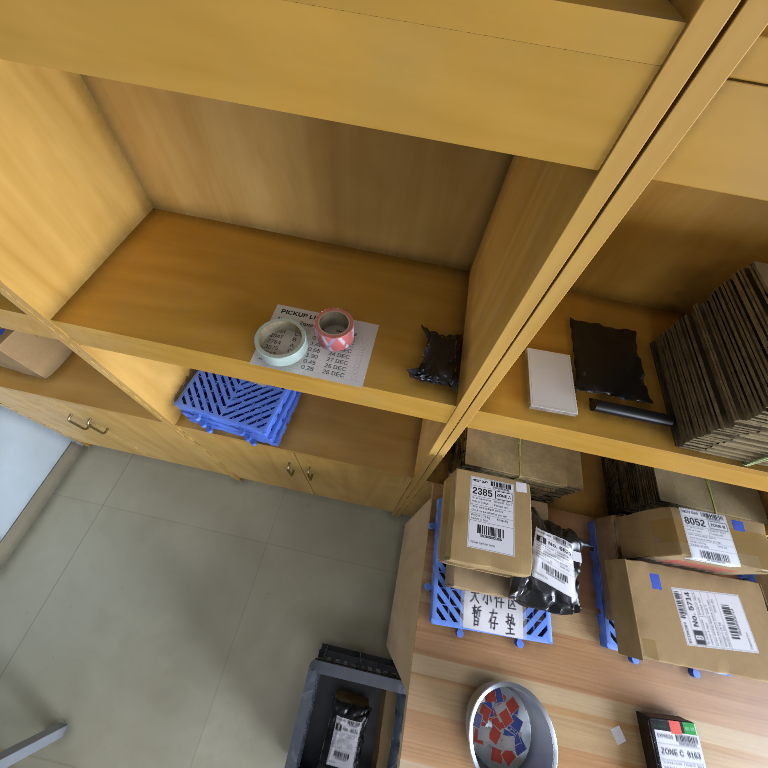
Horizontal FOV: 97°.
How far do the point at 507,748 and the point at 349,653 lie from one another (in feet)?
2.730

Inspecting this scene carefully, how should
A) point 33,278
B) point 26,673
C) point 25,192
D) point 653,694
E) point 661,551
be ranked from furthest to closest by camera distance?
point 26,673 > point 653,694 > point 661,551 > point 33,278 > point 25,192

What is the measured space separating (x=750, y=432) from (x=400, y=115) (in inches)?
25.92

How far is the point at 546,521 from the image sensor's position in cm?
81.5

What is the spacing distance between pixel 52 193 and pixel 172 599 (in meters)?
1.533

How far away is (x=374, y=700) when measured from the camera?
51.46 inches

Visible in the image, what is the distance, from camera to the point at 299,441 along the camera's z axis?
105.9 centimetres

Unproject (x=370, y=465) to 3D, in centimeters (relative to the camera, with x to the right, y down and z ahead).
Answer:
(-4.2, 25.2, 103.8)

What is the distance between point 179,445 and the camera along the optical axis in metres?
1.287

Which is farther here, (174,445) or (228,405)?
(174,445)

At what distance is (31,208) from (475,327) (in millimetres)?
767

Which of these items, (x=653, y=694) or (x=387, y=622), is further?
(x=387, y=622)

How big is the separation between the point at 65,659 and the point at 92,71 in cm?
195.6

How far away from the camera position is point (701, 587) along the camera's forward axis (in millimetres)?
748

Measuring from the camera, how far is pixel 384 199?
0.669m

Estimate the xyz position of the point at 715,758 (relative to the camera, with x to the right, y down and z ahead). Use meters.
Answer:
(0.734, 0.830, 0.743)

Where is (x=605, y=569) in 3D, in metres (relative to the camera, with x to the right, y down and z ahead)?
(0.573, 0.480, 0.869)

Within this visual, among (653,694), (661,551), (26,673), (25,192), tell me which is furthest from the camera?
(26,673)

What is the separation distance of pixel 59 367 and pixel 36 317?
0.675 metres

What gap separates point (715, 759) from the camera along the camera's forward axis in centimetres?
74.3

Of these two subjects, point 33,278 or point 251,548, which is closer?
point 33,278

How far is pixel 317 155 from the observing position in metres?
0.623

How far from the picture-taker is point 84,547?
1.490 m
